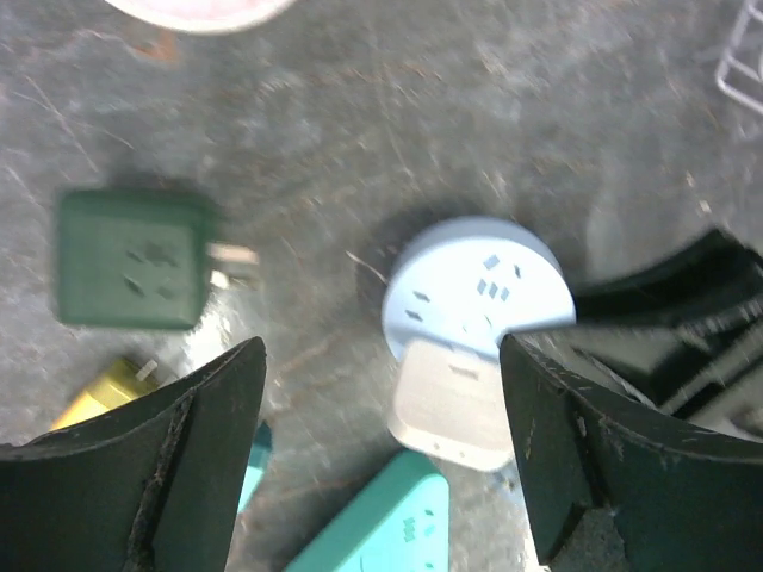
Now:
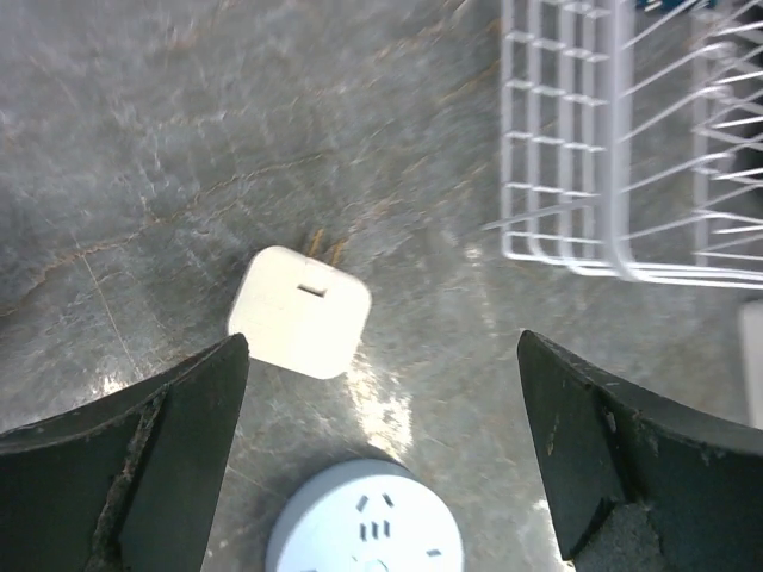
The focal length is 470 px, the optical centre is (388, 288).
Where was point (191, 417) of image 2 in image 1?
on the gripper
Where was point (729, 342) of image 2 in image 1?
out of view
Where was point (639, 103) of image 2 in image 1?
out of view
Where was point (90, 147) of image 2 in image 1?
out of view
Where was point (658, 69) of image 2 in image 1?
out of view
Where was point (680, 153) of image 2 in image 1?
out of view
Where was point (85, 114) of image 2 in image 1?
out of view
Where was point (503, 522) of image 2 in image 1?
hidden
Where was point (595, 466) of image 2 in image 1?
on the gripper
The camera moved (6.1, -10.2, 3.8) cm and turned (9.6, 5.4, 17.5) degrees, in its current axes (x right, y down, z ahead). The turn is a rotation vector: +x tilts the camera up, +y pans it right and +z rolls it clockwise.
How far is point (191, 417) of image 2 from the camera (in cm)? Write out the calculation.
Same point in image 1: it moves with the camera, so can't triangulate
Depth ≈ 10.6 cm
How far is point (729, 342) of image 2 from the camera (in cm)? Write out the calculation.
Same point in image 1: out of view, so can't triangulate
Depth ≈ 38.9 cm
